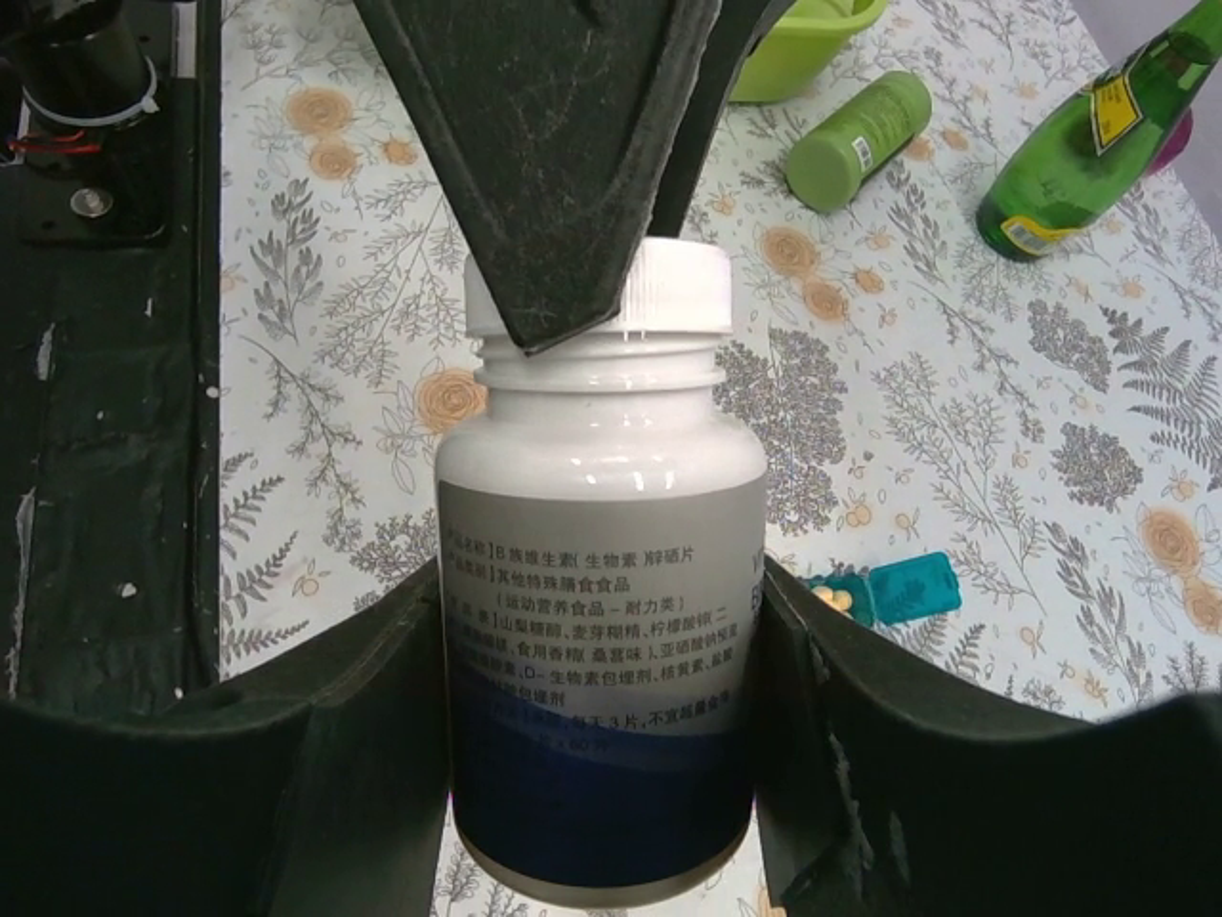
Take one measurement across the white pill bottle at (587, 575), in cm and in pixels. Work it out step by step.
Real size ≈ 4.5 cm
Endpoints: (441, 584), (760, 566)
Apparent size = √((760 - 441)² + (584 - 566)²) = 320 px
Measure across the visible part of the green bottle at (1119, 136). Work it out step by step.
Real size ≈ 5.8 cm
Endpoints: (1077, 94), (1147, 165)
Apparent size = √((1147 - 1077)² + (165 - 94)²) = 100 px
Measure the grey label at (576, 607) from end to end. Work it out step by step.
Real size ≈ 4.4 cm
Endpoints: (447, 609), (756, 606)
Apparent size = √((756 - 447)² + (609 - 606)²) = 309 px
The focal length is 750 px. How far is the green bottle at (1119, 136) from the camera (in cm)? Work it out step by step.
Distance from the camera = focal length · real size / apparent size = 750 · 5.8 / 100 = 43.5 cm
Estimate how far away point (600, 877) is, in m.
0.104
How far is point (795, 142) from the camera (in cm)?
52.2
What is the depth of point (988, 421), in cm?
45.4
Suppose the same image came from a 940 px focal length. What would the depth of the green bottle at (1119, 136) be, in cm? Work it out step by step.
Distance from the camera = focal length · real size / apparent size = 940 · 5.8 / 100 = 54.5 cm
